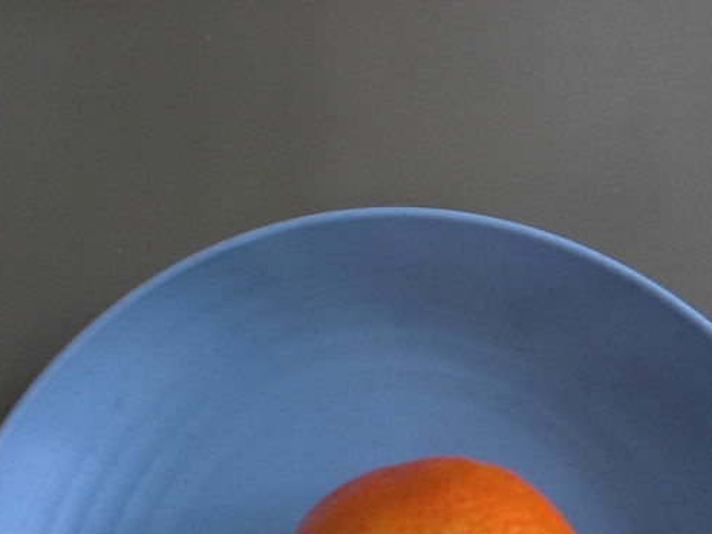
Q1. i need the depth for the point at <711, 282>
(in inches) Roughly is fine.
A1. Roughly 7 in.

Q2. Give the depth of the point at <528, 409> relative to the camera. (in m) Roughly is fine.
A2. Maybe 0.18 m.

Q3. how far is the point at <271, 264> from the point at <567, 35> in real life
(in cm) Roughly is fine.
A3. 12 cm

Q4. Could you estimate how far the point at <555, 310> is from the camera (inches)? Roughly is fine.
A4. 7 in.

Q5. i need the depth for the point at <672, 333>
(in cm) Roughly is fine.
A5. 16 cm or so.

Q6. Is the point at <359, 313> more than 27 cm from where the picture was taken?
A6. No.

